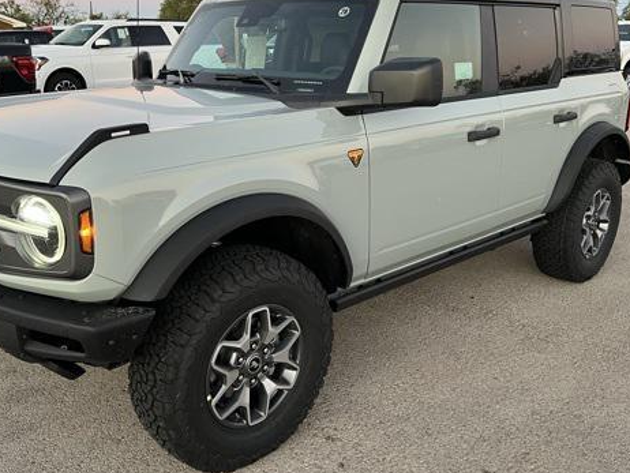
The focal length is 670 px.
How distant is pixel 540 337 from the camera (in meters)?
3.86

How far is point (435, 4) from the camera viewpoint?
3306mm

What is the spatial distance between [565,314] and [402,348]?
45.9 inches

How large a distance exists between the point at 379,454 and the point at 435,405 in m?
0.48

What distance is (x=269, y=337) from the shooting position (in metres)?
2.62

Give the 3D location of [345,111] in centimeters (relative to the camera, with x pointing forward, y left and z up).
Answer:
(280, -13, 52)

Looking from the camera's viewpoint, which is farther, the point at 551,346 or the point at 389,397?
the point at 551,346

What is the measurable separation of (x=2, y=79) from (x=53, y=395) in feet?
24.6

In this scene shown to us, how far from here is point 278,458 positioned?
271cm

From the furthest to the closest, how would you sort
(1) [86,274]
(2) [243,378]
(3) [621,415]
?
(3) [621,415] → (2) [243,378] → (1) [86,274]

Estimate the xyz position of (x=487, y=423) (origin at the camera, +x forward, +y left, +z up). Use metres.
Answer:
(2.99, -0.74, -0.80)

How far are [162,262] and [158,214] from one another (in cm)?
16

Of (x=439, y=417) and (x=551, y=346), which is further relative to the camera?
(x=551, y=346)

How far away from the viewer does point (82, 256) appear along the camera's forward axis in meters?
2.08

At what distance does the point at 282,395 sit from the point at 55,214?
1.19 metres

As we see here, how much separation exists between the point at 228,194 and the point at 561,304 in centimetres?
274

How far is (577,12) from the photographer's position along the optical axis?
438 cm

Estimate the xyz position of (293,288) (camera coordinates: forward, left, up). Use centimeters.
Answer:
(259, 8, -20)

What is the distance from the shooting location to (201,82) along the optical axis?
346 cm

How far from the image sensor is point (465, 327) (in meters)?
3.95

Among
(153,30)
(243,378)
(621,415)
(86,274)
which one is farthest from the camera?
(153,30)

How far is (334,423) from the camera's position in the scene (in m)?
2.95

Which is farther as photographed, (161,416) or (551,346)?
(551,346)
